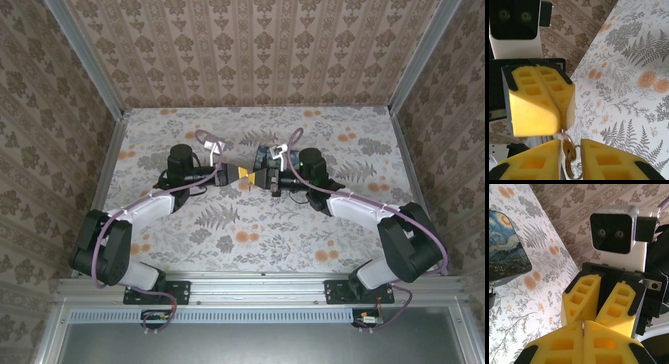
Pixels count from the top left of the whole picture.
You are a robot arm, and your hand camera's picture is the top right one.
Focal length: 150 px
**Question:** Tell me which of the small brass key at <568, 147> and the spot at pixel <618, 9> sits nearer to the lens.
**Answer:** The small brass key at <568, 147>.

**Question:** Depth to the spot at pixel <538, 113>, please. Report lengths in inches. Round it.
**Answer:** 4 inches.

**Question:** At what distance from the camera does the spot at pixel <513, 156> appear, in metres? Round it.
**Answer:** 0.07 metres.

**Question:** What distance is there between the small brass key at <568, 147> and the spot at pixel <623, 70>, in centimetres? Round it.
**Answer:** 34 centimetres.

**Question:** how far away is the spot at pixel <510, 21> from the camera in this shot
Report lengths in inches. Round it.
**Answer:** 5 inches.

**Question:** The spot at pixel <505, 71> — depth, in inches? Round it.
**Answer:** 4 inches.

